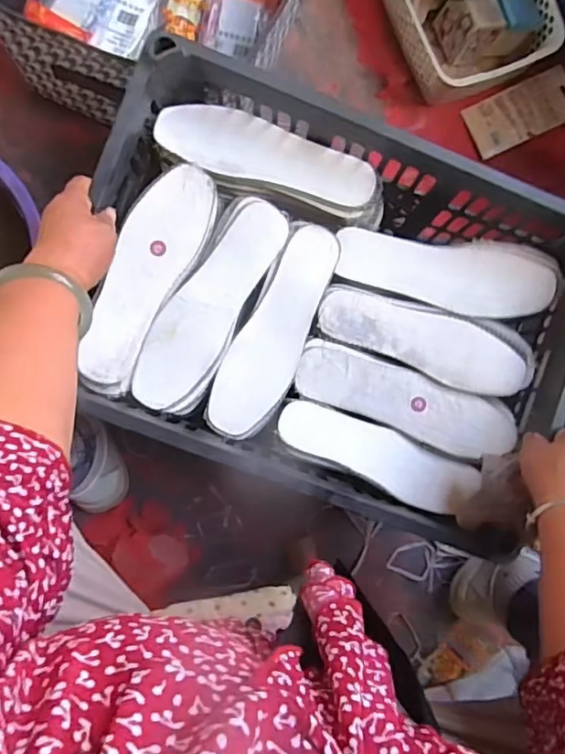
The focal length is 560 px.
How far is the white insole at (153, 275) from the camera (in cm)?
53.2
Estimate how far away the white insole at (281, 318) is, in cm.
56.3
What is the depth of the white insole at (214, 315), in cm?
55.4
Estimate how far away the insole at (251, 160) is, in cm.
55.9
